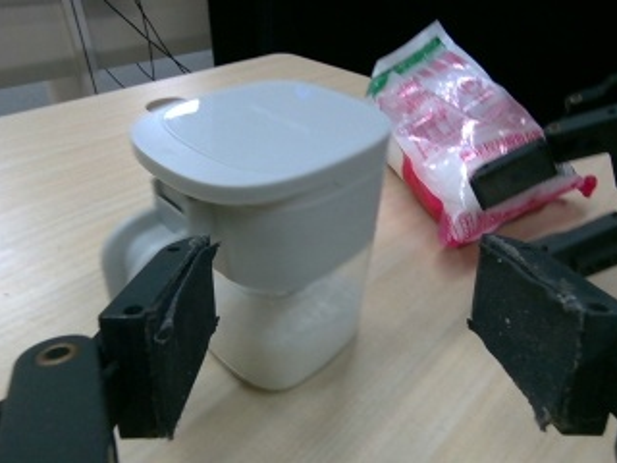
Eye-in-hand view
Is distance camera to the spot at (x=85, y=60) smaller than 1800 mm?
[A] No [B] Yes
[B]
please estimate depth for the container at (x=270, y=193)
[A] 64 mm [B] 122 mm [C] 18 mm [D] 34 mm
[B]
With the spot at (x=498, y=251) as zero, what's the depth of the spot at (x=614, y=132)?
[A] 62 mm [B] 162 mm [C] 100 mm
[C]
Determine whether the spot at (x=170, y=267) is positioned at a distance of less than 47 mm from the camera.
[A] Yes [B] No
[B]
